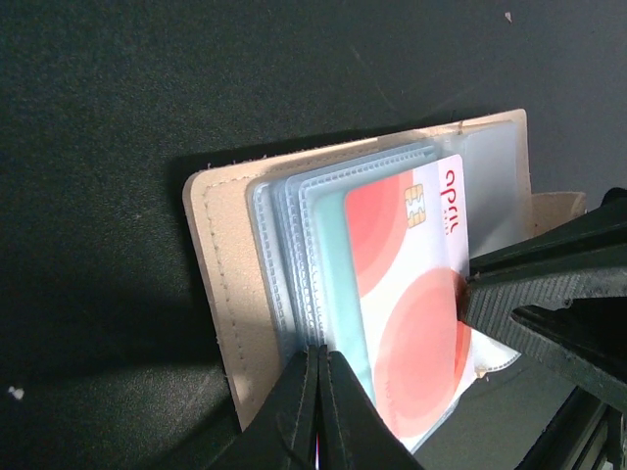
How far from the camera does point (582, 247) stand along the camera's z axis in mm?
132

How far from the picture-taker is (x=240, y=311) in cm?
8.5

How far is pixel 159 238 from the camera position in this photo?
7.7 cm

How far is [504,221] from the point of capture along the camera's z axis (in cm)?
16.1

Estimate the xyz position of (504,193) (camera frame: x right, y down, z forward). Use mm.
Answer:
(79, -19, 160)

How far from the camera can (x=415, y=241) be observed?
0.11 metres

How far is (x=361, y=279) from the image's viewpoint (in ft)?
0.33

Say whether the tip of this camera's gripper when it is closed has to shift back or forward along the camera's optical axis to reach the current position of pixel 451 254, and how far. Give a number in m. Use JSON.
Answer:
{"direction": "forward", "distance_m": 0.030}

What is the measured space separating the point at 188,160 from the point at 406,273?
0.218 feet

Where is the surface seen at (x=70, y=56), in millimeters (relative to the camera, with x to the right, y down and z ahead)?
(-42, -32, 66)

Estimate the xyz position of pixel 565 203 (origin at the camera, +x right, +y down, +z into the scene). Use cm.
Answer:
(11.1, -1.6, 16.8)

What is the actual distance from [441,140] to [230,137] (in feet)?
0.25

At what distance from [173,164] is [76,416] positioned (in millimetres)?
51

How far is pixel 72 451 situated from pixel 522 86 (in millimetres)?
212

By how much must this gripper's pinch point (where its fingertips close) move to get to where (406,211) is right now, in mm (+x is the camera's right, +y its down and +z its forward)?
(25, -41, 13)

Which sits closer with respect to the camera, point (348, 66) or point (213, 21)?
point (213, 21)

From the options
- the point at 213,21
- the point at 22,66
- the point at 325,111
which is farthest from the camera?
the point at 325,111

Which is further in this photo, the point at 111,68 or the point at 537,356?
the point at 537,356

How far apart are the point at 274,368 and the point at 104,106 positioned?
0.218ft

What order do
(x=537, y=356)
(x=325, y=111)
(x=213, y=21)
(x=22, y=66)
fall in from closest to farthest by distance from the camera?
(x=22, y=66)
(x=213, y=21)
(x=325, y=111)
(x=537, y=356)

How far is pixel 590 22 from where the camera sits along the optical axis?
237 mm

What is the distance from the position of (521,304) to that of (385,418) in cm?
5.6

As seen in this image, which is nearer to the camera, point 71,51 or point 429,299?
point 71,51

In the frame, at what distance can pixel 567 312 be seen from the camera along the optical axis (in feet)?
0.45

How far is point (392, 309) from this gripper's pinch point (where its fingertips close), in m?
0.03

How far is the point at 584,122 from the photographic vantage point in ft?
0.79

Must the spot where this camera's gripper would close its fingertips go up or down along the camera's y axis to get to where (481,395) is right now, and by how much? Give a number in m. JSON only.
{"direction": "down", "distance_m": 0.037}
